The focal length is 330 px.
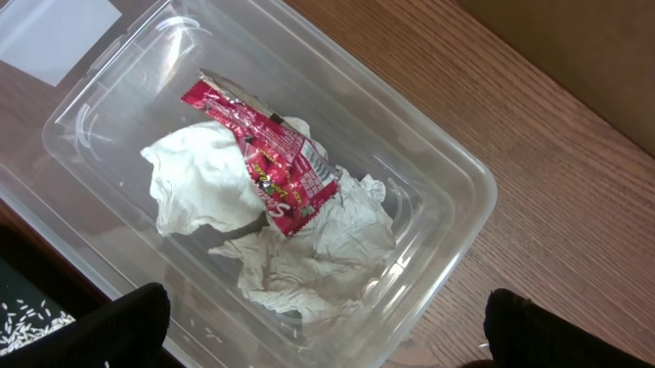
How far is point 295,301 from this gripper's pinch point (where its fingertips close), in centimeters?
17.1

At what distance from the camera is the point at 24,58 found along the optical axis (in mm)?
239

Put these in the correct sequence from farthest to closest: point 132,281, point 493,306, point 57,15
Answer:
point 132,281
point 57,15
point 493,306

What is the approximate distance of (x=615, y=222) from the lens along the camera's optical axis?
0.933 feet

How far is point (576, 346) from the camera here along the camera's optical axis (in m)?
0.063

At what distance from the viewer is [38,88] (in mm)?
298

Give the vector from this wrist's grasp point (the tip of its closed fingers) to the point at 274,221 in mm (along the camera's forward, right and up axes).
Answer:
(154, -39, 7)

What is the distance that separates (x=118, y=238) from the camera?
0.283m

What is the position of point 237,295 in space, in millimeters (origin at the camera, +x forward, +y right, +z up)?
(277, -76, -93)

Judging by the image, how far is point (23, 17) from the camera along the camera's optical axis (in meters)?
0.222

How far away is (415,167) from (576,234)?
152 mm

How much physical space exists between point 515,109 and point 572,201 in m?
0.094

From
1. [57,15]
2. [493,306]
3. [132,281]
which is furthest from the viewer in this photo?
[132,281]

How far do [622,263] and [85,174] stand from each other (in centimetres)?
47.1

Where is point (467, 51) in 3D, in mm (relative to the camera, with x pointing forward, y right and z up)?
(302, 127, 122)

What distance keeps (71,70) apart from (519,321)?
354 millimetres

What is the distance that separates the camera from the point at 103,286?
0.594 ft

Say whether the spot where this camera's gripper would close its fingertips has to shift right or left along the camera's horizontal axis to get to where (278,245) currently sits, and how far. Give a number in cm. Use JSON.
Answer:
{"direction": "left", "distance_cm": 3.8}

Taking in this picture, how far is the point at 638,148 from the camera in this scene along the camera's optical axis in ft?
0.953

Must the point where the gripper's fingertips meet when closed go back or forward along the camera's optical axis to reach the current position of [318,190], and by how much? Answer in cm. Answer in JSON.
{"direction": "forward", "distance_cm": 14.3}

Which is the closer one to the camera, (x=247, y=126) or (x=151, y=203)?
(x=247, y=126)

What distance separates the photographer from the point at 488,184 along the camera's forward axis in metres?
0.179

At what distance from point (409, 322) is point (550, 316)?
11.0 centimetres

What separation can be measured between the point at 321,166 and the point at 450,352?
0.189 meters

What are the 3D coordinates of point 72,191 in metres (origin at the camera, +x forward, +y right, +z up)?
(0.287, -0.224, -0.006)
